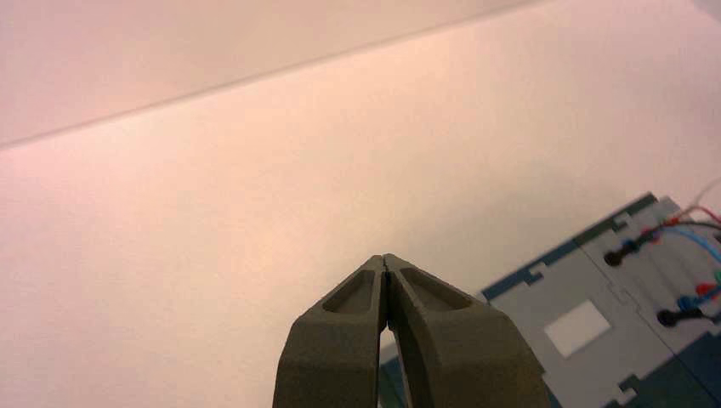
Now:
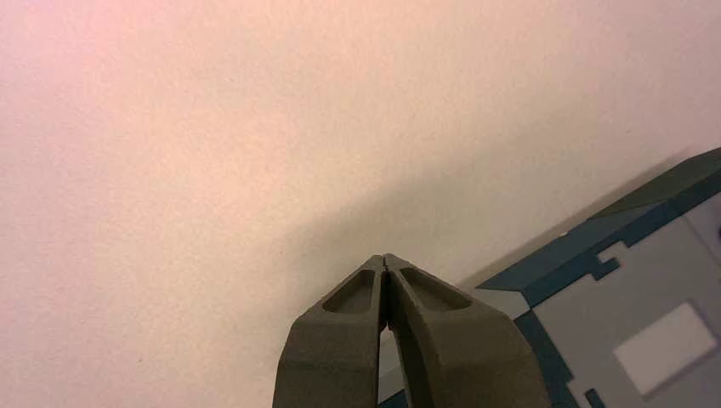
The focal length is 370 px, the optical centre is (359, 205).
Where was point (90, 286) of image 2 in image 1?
[184, 310]
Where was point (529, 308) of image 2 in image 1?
[486, 302]
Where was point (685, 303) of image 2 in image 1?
[587, 300]
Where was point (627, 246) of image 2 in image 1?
[546, 264]
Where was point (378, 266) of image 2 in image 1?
on the gripper
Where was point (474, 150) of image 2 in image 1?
[454, 219]
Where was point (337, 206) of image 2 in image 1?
[360, 256]
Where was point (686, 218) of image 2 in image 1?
[582, 248]
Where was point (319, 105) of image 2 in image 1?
[347, 190]
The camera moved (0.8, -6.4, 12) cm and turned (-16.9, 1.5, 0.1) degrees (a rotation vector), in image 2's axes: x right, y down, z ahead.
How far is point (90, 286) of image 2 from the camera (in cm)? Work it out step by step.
In image 1: (184, 310)
Lens distortion: small
Without the rotation = (184, 310) rotated by (16.9, -1.5, -0.1) degrees = (179, 199)
Shift in x = 179 - 90 = 89 px
Pixels from centre = 179 - 359 = -180 px
Depth = (focal length * move right - pixels from centre * move ahead) / shift = (370 * 0.8 - (-180) * 12) / 89 = (296 - (-2160)) / 89 = 2456 / 89 = 27.6 cm
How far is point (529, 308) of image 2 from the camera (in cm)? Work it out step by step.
In image 1: (486, 302)
Lens distortion: small
Without the rotation = (486, 302) rotated by (16.9, -1.5, -0.1) degrees = (471, 190)
Shift in y = 190 - 308 = -118 px
Pixels from centre = 190 - 205 = -15 px
Depth = (focal length * move down - pixels from centre * move ahead) / shift = (370 * (-6.4) - (-15) * 12) / (-118) = (-2368 - (-180)) / (-118) = -2188 / (-118) = 18.5 cm
